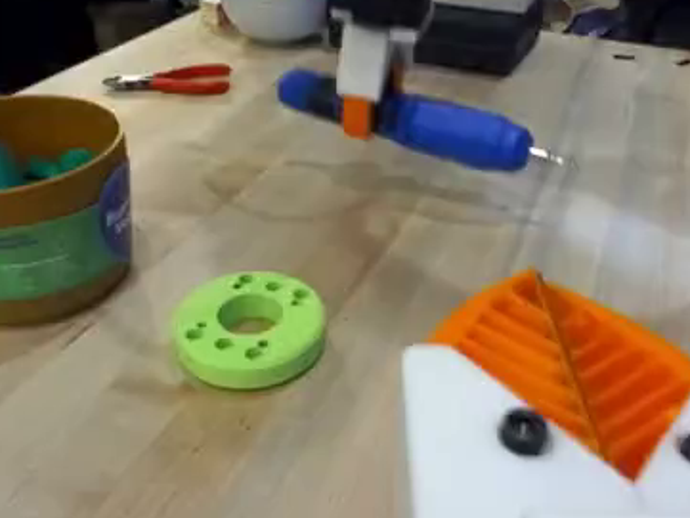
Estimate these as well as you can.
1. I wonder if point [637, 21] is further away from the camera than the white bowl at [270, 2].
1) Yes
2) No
1)
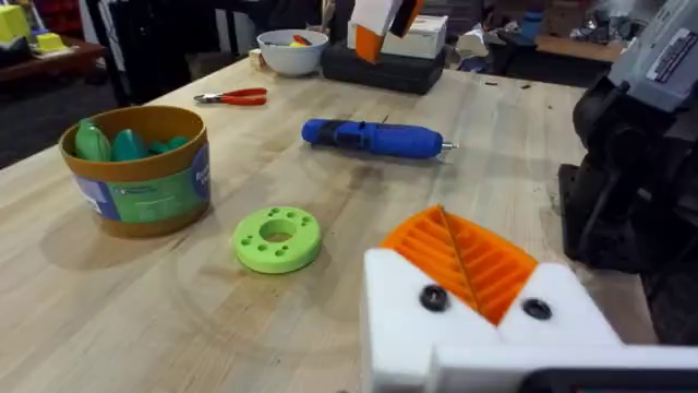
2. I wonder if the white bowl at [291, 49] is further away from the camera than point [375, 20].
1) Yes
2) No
1)
